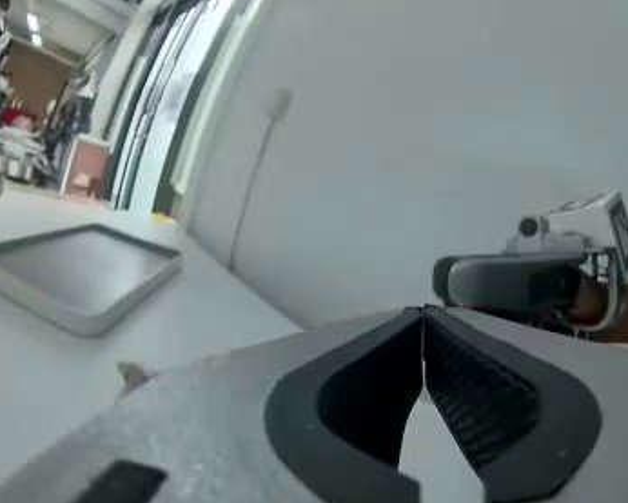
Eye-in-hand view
Looking through the camera, point (556,19) is about 322mm away.
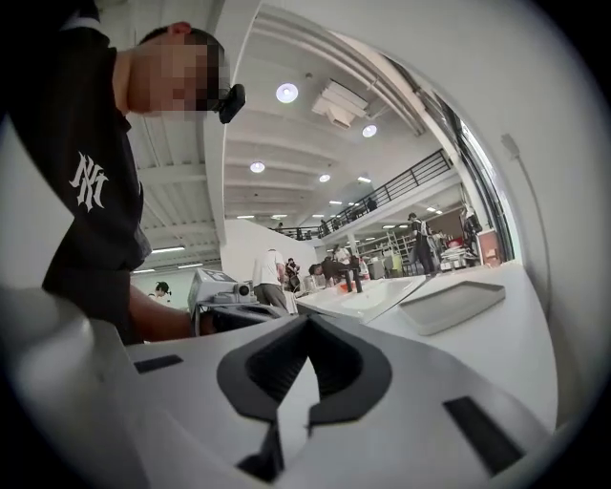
Looking through the camera, point (250,160) is about 4390mm away.
